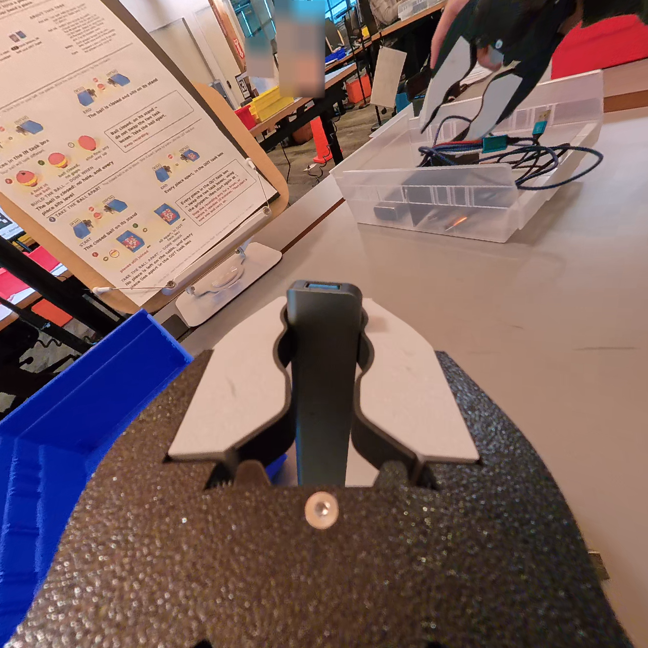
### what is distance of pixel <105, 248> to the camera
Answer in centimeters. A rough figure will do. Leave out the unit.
37

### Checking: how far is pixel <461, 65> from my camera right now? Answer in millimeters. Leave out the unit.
282

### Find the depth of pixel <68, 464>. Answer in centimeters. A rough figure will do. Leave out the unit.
34

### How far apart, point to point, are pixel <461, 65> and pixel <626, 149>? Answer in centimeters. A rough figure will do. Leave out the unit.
28

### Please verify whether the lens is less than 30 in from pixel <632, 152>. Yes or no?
Yes

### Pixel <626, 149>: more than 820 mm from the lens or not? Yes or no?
No

